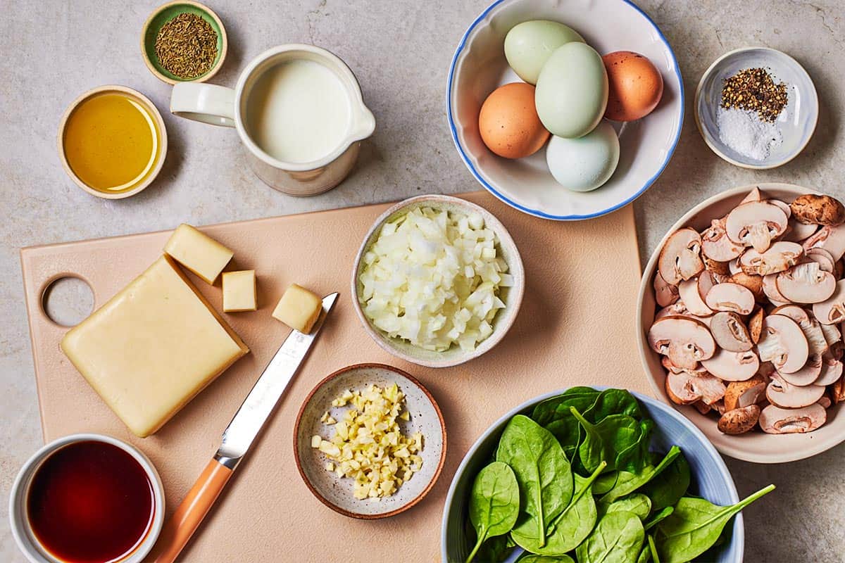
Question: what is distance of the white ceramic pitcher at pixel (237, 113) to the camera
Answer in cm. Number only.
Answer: 63.9

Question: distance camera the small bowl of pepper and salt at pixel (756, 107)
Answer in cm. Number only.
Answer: 71.6

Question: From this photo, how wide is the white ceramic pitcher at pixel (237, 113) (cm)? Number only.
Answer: 11.8

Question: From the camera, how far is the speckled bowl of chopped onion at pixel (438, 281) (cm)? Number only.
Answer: 65.5

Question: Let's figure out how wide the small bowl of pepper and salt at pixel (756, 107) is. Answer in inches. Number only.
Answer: 3.3

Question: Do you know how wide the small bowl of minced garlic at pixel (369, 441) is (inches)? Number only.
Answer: 4.0

